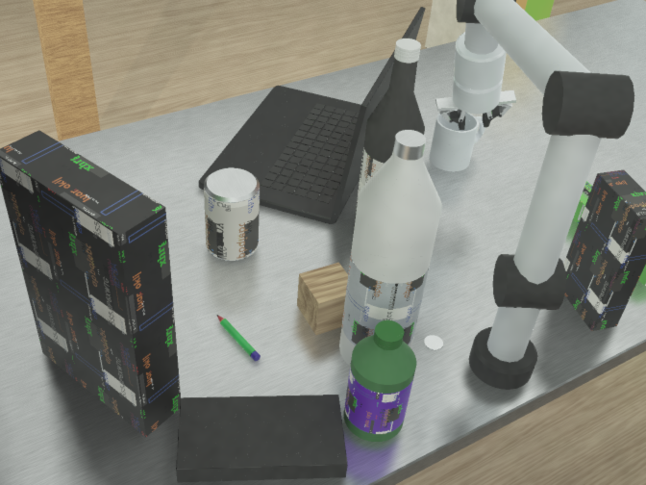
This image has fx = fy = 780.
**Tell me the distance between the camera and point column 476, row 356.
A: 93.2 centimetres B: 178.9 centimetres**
A

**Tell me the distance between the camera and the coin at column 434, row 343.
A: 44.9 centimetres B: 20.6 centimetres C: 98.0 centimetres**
C

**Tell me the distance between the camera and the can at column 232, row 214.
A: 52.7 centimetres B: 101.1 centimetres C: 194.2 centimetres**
B

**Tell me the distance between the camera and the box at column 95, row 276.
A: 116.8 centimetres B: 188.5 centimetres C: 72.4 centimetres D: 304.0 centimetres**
C

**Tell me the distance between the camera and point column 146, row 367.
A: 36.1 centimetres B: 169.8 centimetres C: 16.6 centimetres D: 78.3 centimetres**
D

